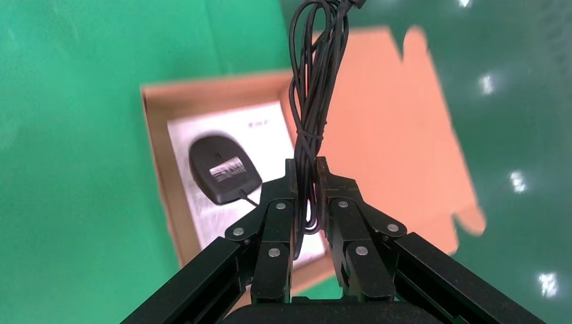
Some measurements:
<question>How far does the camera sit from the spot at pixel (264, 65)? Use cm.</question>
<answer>40.6cm</answer>
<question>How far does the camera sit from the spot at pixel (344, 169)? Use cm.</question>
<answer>36.3cm</answer>
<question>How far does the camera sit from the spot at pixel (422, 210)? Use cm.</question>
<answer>39.8cm</answer>
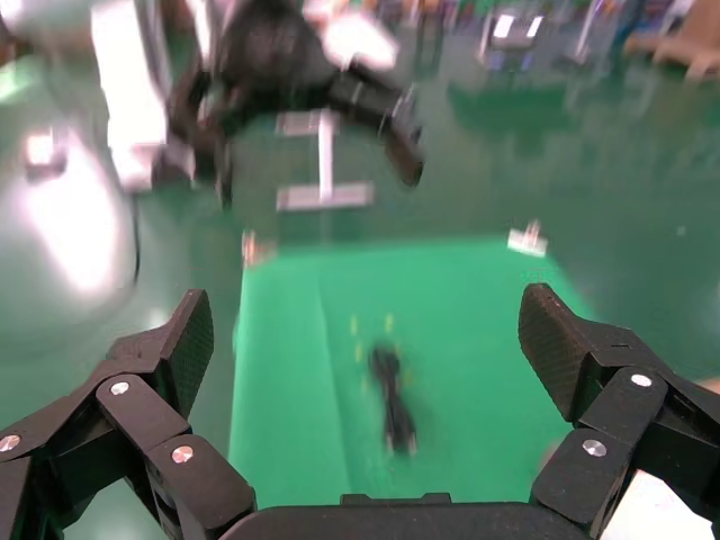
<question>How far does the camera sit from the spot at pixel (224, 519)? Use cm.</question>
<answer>7.1cm</answer>
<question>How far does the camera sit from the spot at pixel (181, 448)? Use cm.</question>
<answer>8.2cm</answer>
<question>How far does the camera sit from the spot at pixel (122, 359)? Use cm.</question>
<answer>10.8cm</answer>
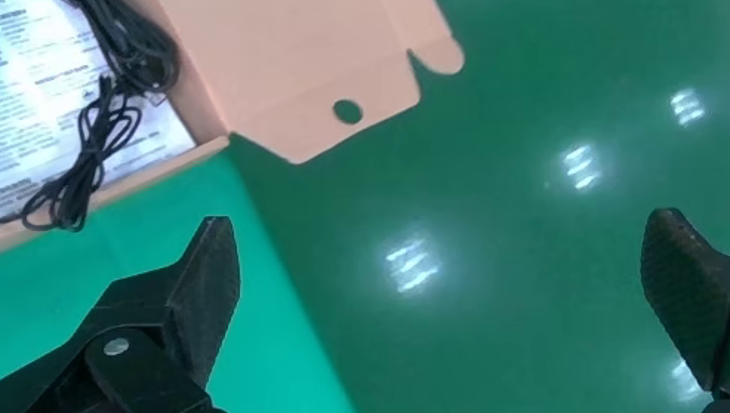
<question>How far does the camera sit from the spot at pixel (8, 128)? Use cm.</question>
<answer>41.9cm</answer>
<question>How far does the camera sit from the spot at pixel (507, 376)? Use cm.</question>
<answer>56.3cm</answer>
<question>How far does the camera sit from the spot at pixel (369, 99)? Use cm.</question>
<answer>49.8cm</answer>
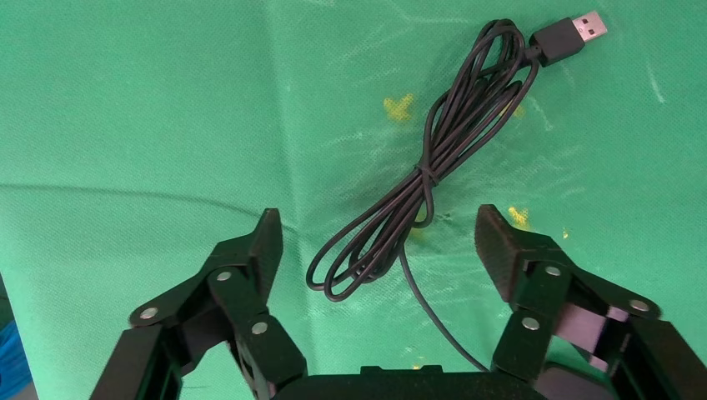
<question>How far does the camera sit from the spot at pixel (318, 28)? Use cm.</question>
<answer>16.8cm</answer>
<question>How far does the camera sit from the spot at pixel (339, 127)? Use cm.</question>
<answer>17.6cm</answer>
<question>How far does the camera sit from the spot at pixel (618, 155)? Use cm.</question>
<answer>18.3cm</answer>
